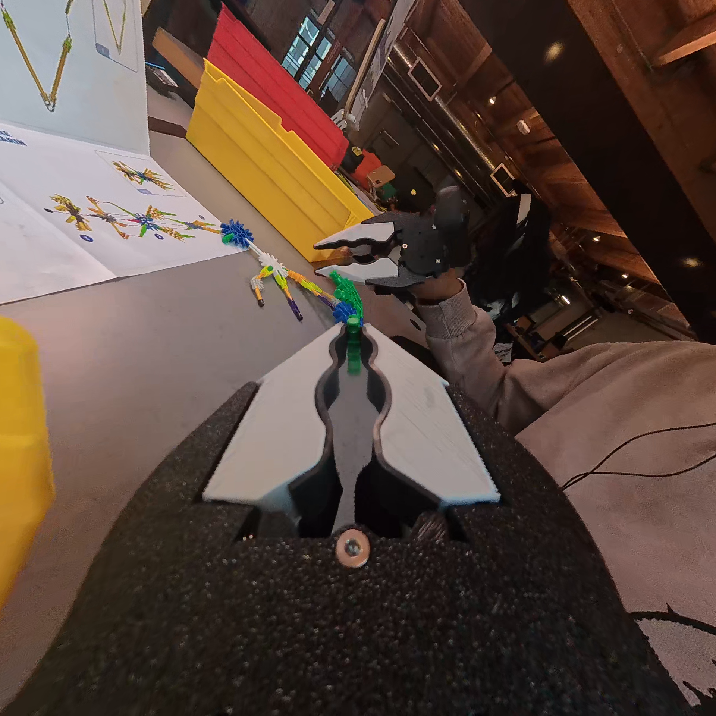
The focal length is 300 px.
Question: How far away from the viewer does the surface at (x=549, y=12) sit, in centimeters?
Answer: about 274.0 centimeters

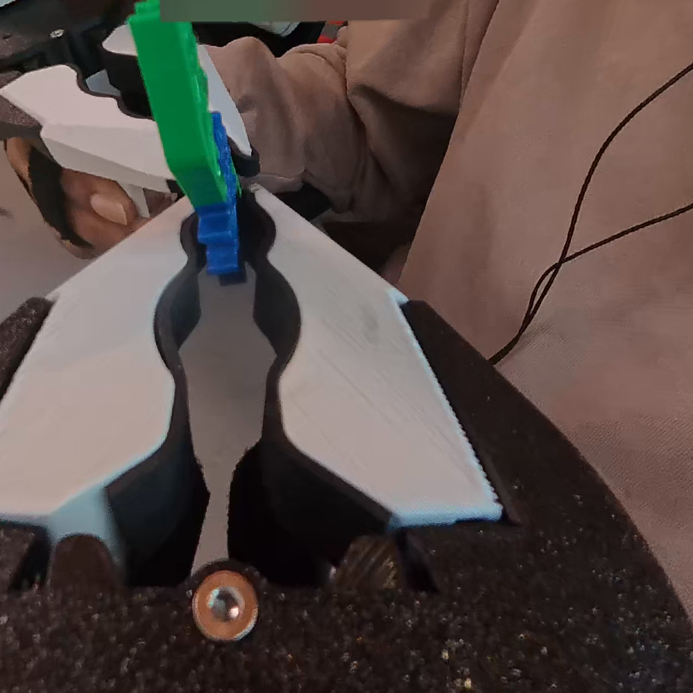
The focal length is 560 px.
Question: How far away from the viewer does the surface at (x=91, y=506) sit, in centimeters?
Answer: about 6.4 centimeters

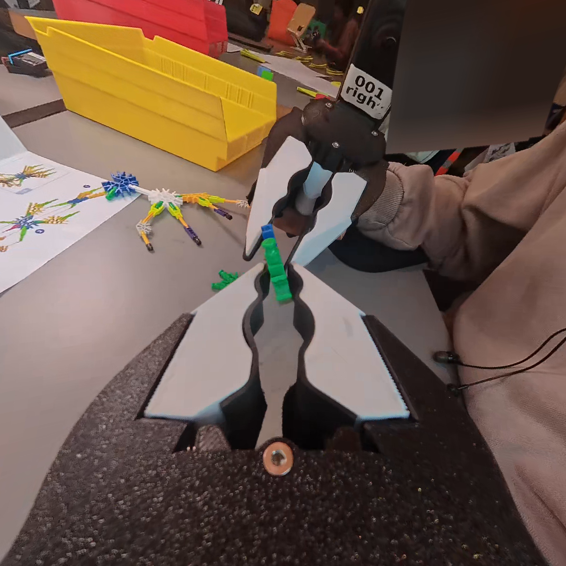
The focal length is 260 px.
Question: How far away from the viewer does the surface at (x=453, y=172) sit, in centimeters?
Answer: about 134.0 centimeters

